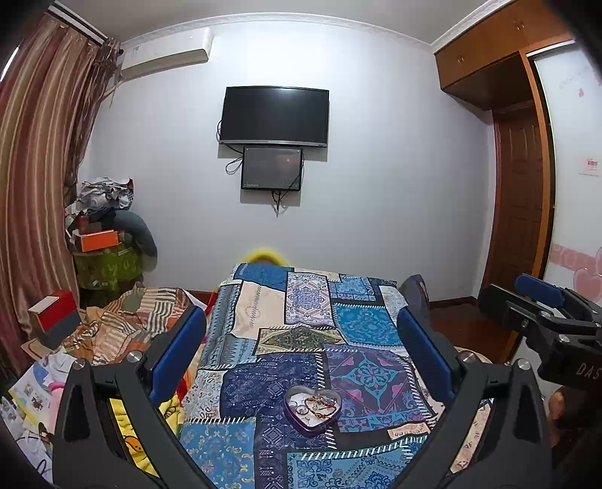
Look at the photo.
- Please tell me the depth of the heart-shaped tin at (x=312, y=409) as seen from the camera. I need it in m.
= 0.32
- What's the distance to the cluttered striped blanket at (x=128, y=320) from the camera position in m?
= 0.76
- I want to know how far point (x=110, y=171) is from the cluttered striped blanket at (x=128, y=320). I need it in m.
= 1.41
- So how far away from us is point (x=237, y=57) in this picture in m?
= 1.31
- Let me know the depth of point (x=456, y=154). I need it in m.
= 1.59
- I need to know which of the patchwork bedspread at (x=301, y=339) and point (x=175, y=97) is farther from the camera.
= point (x=175, y=97)
